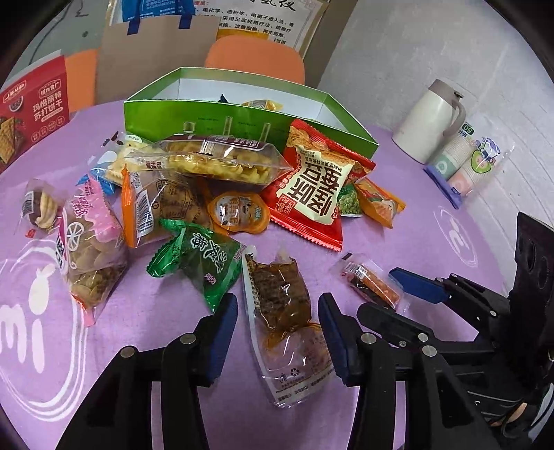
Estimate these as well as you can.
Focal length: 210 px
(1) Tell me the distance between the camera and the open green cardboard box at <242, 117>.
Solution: About 17.0 cm
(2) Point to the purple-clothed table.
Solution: <398, 242>
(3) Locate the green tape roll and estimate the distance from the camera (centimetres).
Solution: This image doesn't seem to have a green tape roll in it.
